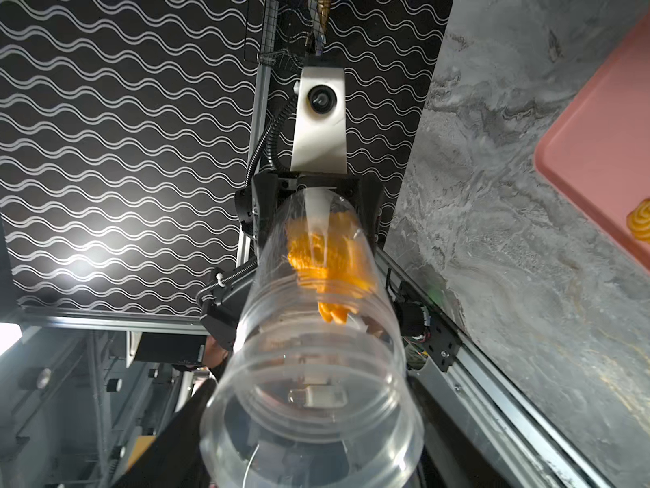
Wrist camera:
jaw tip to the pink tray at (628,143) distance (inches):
15.9
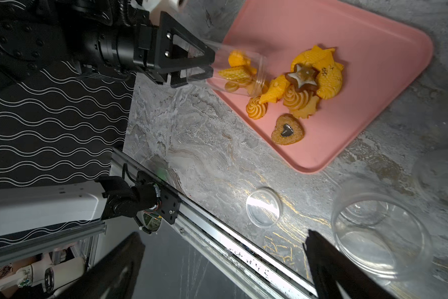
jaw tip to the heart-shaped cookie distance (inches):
8.9
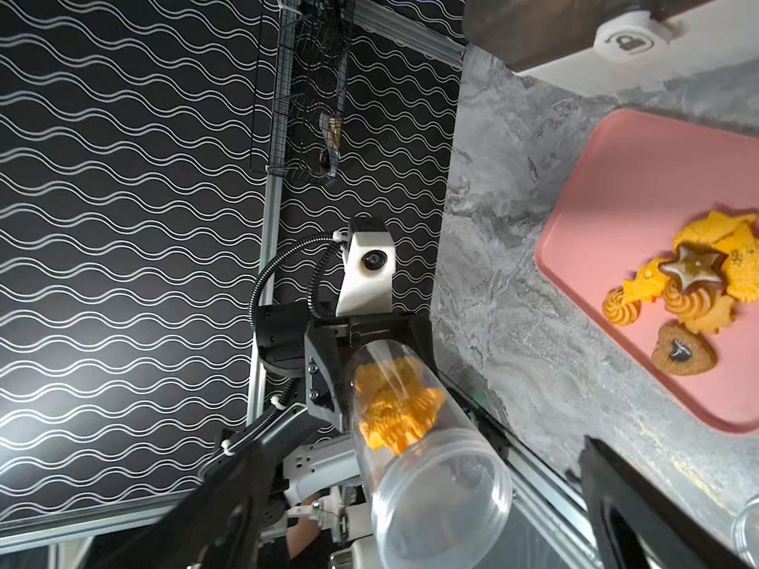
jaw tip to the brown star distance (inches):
12.3
